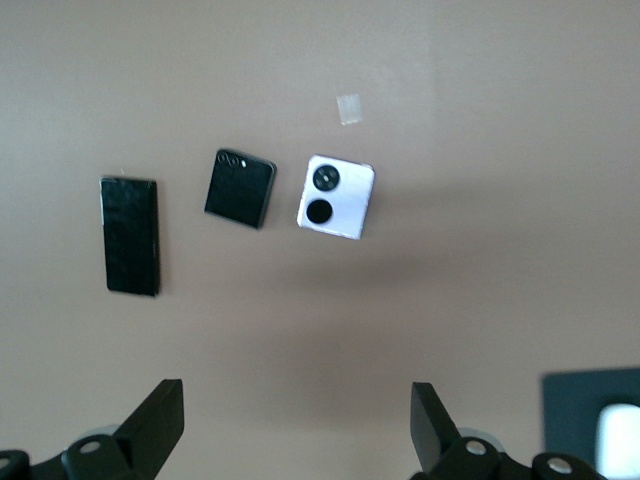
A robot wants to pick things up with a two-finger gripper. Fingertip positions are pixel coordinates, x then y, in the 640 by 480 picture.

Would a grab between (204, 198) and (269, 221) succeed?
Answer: Yes

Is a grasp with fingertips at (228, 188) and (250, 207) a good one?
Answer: No

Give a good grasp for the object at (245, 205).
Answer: [[207, 177], [276, 200]]

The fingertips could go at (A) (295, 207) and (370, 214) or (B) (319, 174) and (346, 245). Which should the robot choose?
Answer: A

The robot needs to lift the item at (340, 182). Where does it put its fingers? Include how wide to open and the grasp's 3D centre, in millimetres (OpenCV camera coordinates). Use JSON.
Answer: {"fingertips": [[299, 188], [374, 204]], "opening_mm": 90, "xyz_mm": [16, -56, 457]}

